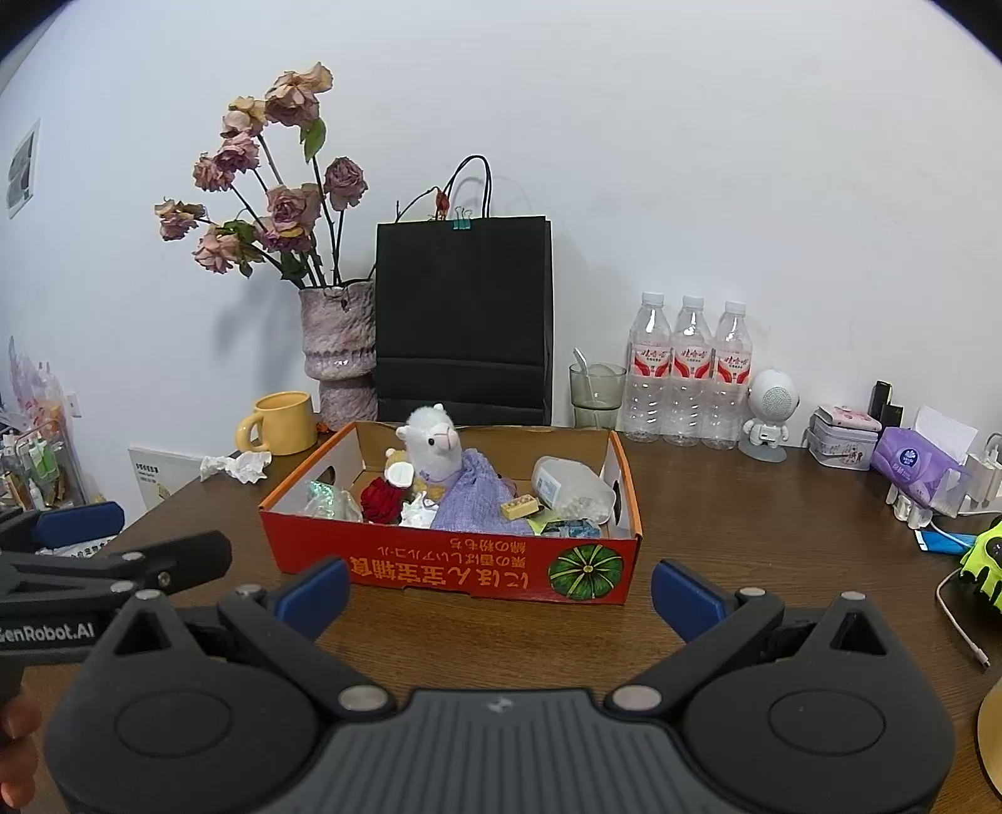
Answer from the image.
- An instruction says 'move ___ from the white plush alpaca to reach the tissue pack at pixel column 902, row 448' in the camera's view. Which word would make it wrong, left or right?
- left
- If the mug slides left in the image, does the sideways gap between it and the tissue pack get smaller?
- no
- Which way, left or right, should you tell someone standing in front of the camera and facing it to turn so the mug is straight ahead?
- right
